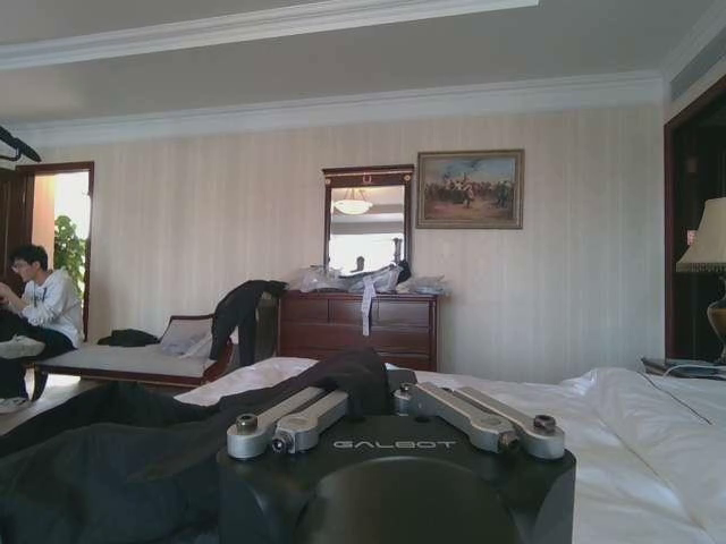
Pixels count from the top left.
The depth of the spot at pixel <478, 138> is 136.5 in.
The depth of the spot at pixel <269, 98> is 147.3 in.
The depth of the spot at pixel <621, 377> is 46.6 in.
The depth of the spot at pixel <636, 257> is 125.1 in.
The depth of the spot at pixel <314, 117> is 149.2 in.
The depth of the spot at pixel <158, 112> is 159.9 in.
